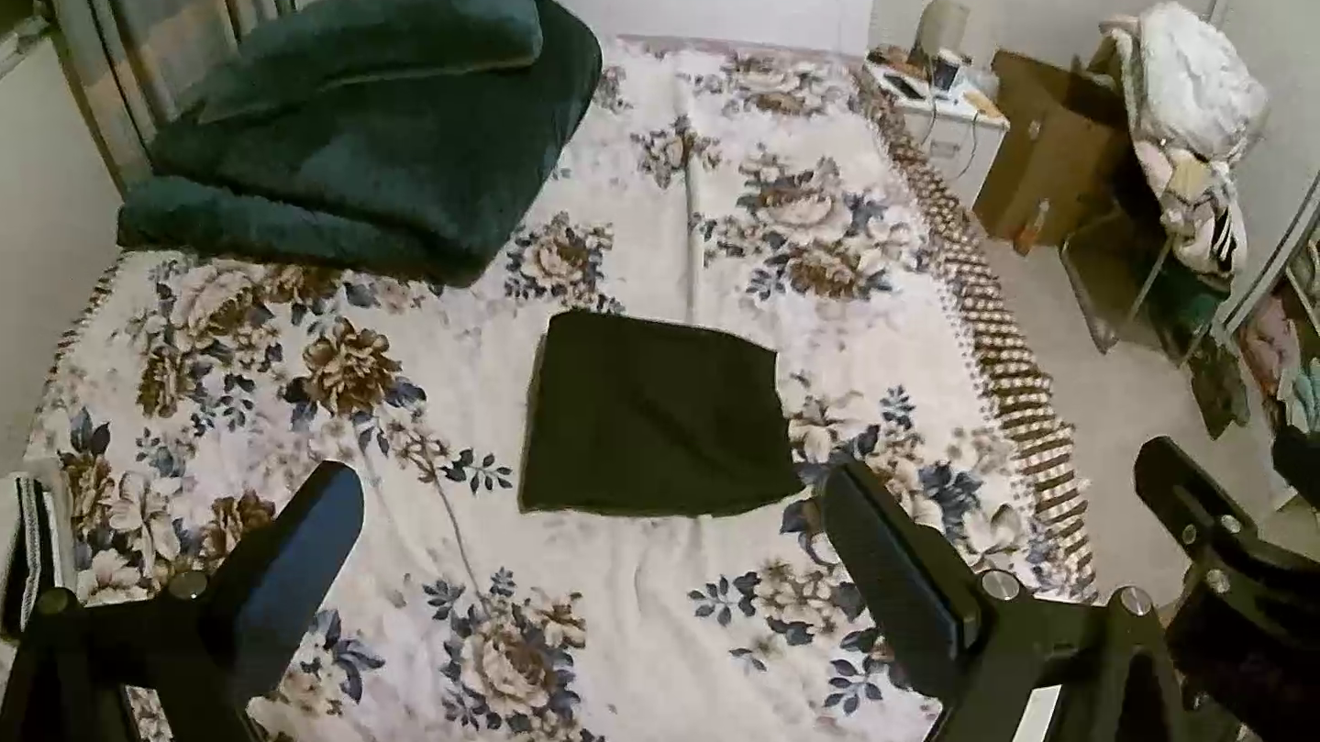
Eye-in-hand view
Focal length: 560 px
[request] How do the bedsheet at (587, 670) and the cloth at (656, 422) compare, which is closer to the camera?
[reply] the bedsheet
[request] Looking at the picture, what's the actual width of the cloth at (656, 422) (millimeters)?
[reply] 325 millimeters
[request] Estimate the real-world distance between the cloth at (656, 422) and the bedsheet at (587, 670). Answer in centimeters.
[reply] 30.7 centimeters
